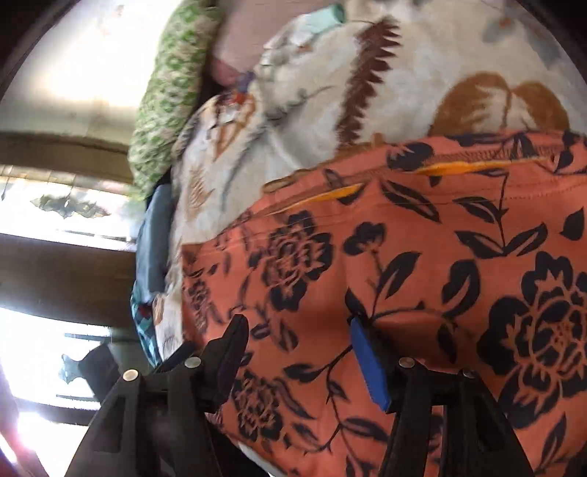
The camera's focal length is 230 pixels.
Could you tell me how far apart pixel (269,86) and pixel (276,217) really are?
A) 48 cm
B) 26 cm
B)
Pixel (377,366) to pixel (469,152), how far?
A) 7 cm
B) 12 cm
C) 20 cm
B)
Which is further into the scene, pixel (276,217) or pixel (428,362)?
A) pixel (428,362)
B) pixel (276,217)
B)
